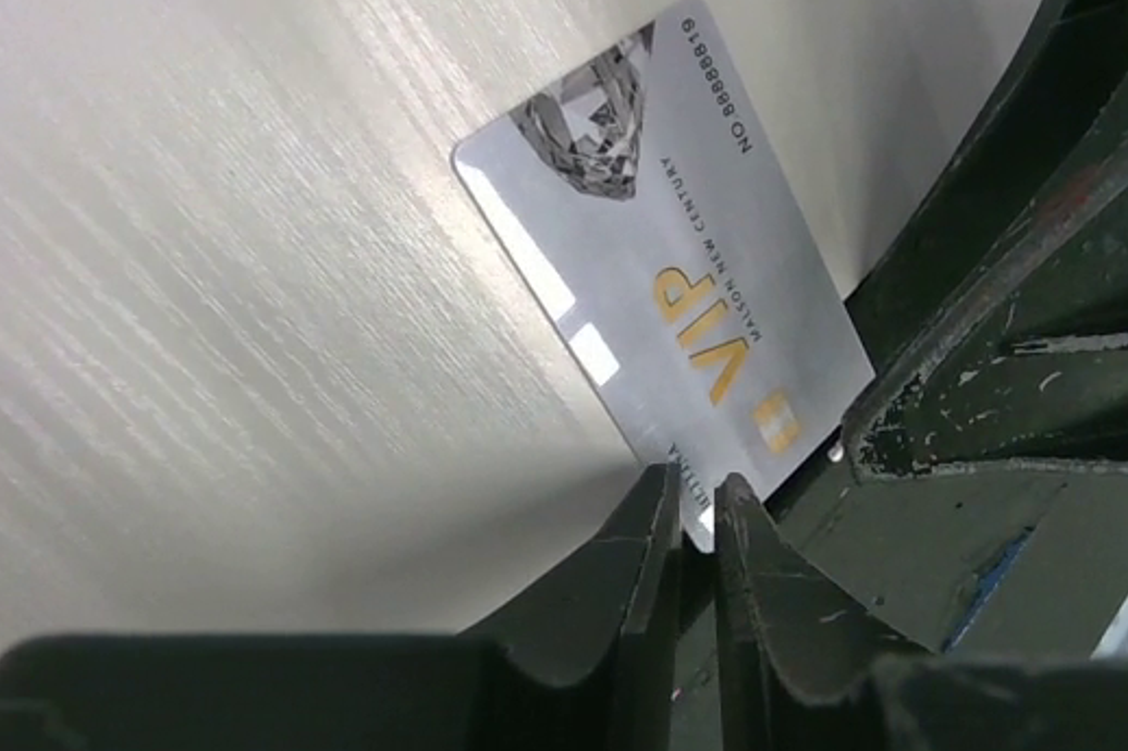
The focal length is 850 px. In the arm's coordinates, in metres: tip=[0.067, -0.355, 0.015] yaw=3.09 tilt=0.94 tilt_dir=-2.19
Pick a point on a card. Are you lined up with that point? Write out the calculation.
Card: at (676, 275)
Spot straight below the gripper: (674, 488)
Error right in the picture ~ 0.001 m
Error up in the picture ~ 0.038 m
Picture right, in the arm's axes = (cos(yaw), sin(yaw)) = (cos(3.09), sin(3.09)) = (-0.999, 0.052)
Picture up, in the arm's axes = (-sin(yaw), cos(yaw)) = (-0.052, -0.999)
Move = error right * picture right + error up * picture up = 0.001 * (-0.999, 0.052) + 0.038 * (-0.052, -0.999) = (-0.003, -0.038) m
Target = tip + move = (0.067, -0.355) + (-0.003, -0.038) = (0.064, -0.393) m
Length of the move = sqrt((-0.003)**2 + (-0.038)**2) = 0.038 m
Lined up (within 0.02 m)? 0.038 >= 0.02, so no
